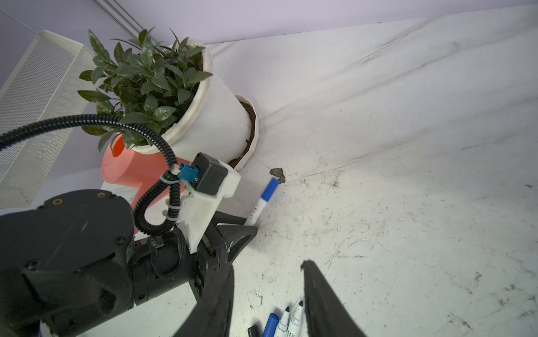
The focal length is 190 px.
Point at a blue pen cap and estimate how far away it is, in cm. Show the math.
Location: (271, 187)
Edge pixels: (264, 199), (276, 179)
Apparent size = √((276 - 264)² + (199 - 179)²) = 23 px
Physical size ≈ 3.5 cm
Depth = focal length × physical size / apparent size = 190 × 3.5 / 23 = 28.9 cm
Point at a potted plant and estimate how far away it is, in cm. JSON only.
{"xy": [161, 88], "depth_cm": 20.9}
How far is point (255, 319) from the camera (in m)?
0.26
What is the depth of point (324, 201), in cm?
26.3
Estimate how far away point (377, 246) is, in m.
0.22
